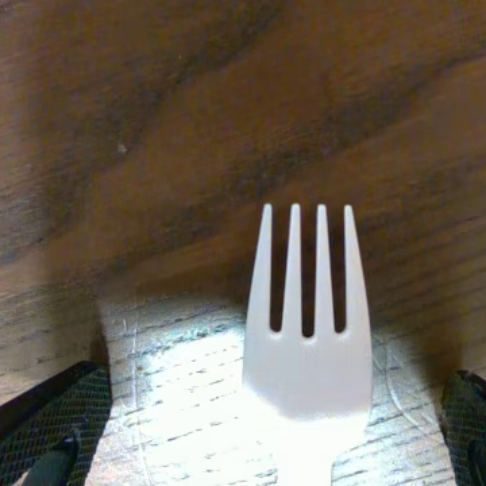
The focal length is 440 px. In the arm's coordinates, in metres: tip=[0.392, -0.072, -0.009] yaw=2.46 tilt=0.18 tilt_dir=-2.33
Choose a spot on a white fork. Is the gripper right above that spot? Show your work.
White fork: at (308, 373)
Where the gripper would land: (271, 401)
Offset right in the image ≈ 0.007 m
Offset up in the image ≈ 0.012 m
Image right, in the arm's axes = (cos(yaw), sin(yaw)) = (cos(2.46), sin(2.46)) = (-0.777, 0.630)
Image up, in the arm's axes = (-sin(yaw), cos(yaw)) = (-0.630, -0.777)
Move = offset right × image right + offset up × image up = 0.007 × (-0.777, 0.630) + 0.012 × (-0.630, -0.777) = (-0.013, -0.005) m
Target = tip + move = (0.392, -0.072) + (-0.013, -0.005) = (0.379, -0.077) m
Length of the move = √((-0.013)² + (-0.005)²) = 0.014 m
Lined up (within 0.02 m)? 0.014 < 0.02, so yes
